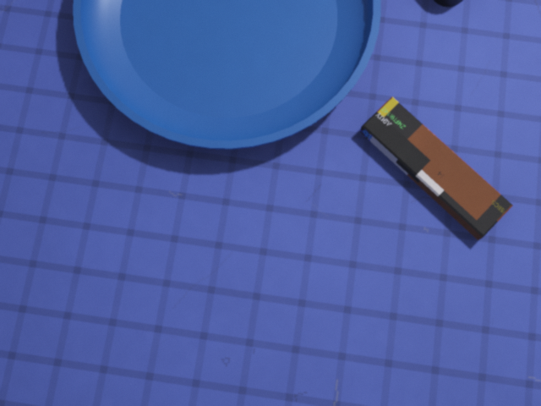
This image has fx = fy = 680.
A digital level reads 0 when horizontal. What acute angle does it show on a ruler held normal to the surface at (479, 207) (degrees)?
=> about 90 degrees
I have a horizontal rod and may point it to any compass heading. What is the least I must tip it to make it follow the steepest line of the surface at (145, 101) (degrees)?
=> about 25 degrees
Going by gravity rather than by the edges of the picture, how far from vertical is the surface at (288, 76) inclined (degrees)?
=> about 90 degrees
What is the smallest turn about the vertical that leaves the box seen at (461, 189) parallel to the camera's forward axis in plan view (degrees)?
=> about 45 degrees
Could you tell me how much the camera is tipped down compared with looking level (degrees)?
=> about 76 degrees
